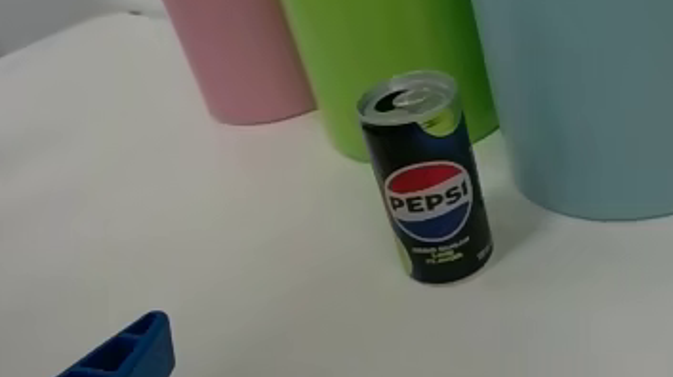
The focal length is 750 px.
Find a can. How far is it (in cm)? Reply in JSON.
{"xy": [416, 139], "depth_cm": 36.1}
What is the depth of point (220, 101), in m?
0.639
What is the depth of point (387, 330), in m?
0.382
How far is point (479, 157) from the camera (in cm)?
51.3
